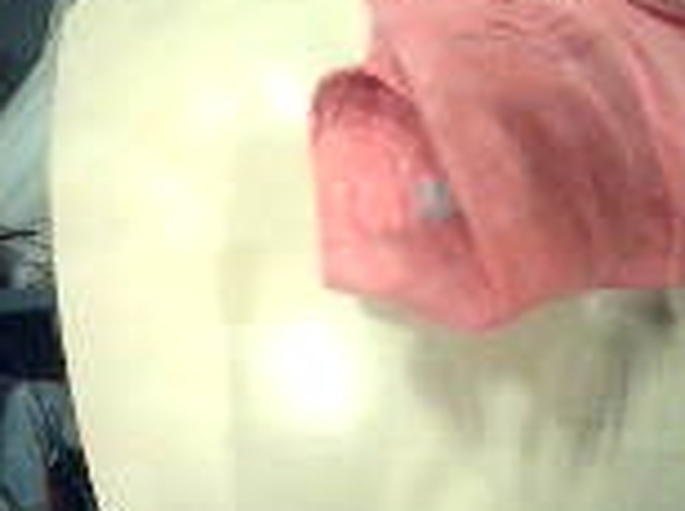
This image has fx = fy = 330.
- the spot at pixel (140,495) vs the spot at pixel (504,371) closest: spot at pixel (504,371)
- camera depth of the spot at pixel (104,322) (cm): 23.4
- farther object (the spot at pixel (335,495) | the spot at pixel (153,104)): spot at pixel (153,104)
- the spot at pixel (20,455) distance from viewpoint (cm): 52.2
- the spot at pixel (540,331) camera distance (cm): 15.4
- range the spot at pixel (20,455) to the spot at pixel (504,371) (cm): 114.1
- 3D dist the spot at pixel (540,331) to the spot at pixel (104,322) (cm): 31.1
